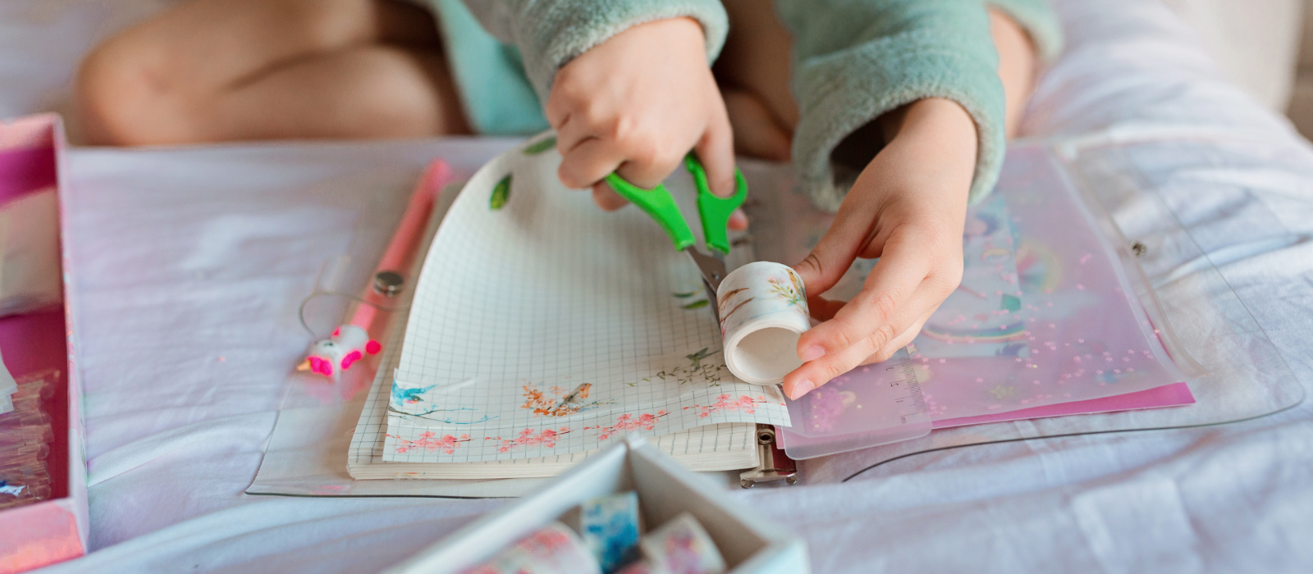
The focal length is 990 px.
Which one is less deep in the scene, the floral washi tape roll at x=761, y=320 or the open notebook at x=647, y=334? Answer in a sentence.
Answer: It looks like the floral washi tape roll is nearer.
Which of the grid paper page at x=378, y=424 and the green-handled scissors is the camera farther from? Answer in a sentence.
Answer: The green-handled scissors are more distant.
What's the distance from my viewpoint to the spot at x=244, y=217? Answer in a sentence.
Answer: It's about 19.1 inches away.
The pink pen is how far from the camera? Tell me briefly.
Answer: Roughly 16.6 inches from the viewpoint.
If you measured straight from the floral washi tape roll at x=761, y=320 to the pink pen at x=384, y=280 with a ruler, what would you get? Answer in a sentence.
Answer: The distance is about 7.2 inches.
